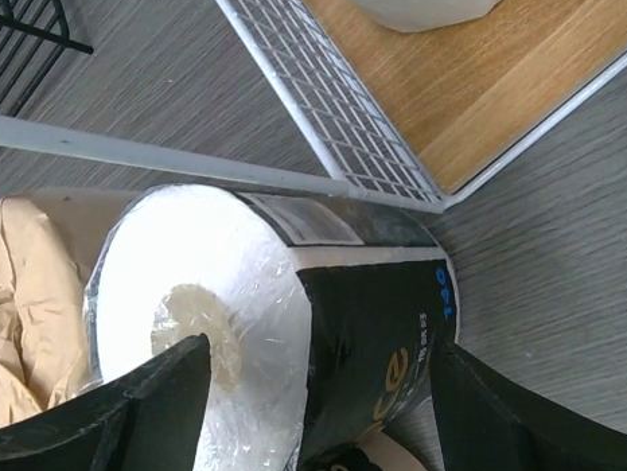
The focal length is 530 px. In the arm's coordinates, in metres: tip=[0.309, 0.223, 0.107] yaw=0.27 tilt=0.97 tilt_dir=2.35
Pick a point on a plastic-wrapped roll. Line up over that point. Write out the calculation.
Plastic-wrapped roll: pixel (322, 300)
Spot straight below the gripper: (316, 356)
Gap right in the picture ≈ 0.010 m
Gap up in the picture ≈ 0.017 m
Picture right, in the arm's axes = (cos(yaw), sin(yaw)) = (cos(0.27), sin(0.27)) = (0.964, 0.267)
Picture up, in the arm's axes = (-sin(yaw), cos(yaw)) = (-0.267, 0.964)
Move = gap right * picture right + gap up * picture up = 0.010 * (0.964, 0.267) + 0.017 * (-0.267, 0.964) = (0.005, 0.019) m
Goal = tip + move = (0.309, 0.223) + (0.005, 0.019) = (0.314, 0.242) m
Length of the move = sqrt(0.005^2 + 0.019^2) = 0.01965 m
Already lined up (within 0.02 m)? 0.01965 < 0.02, so yes
